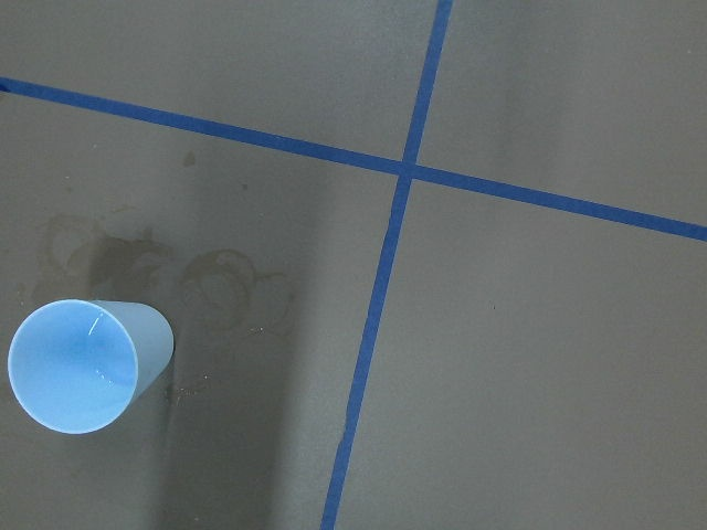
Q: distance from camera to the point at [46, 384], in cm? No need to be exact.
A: About 32 cm
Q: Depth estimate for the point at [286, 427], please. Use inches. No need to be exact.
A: About 15 in
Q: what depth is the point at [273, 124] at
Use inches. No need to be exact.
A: About 14 in
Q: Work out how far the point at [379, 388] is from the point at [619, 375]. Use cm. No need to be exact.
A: About 17 cm
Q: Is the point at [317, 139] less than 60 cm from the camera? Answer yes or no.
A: Yes
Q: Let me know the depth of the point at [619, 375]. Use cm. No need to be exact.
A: About 36 cm
